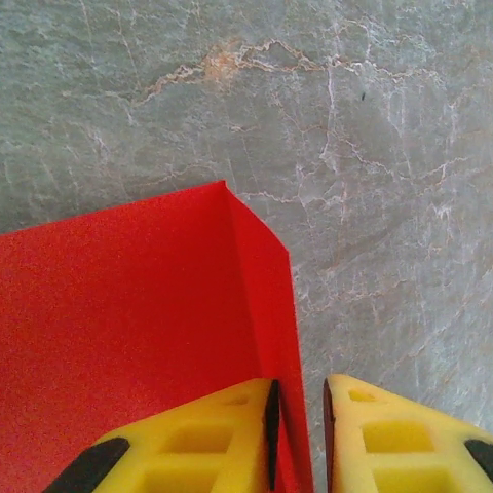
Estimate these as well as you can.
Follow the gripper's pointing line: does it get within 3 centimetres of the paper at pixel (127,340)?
No
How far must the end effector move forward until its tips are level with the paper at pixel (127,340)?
Approximately 2.0 centimetres
